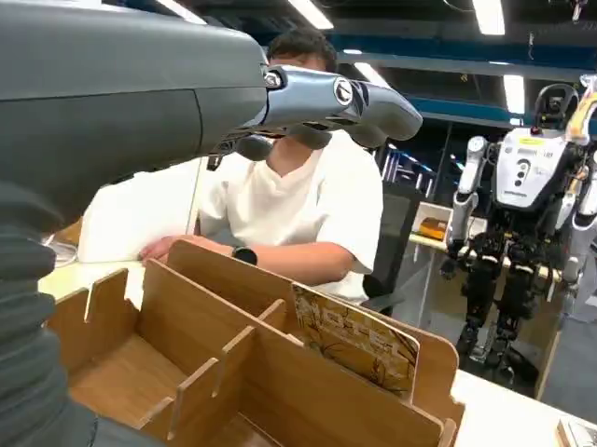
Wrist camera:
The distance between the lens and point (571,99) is 6 feet.
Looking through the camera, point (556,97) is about 6 feet away.
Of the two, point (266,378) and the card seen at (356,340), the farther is point (266,378).
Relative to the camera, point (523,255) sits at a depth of 6 feet.
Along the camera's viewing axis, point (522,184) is 6 feet out.
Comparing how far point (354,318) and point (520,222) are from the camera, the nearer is point (354,318).
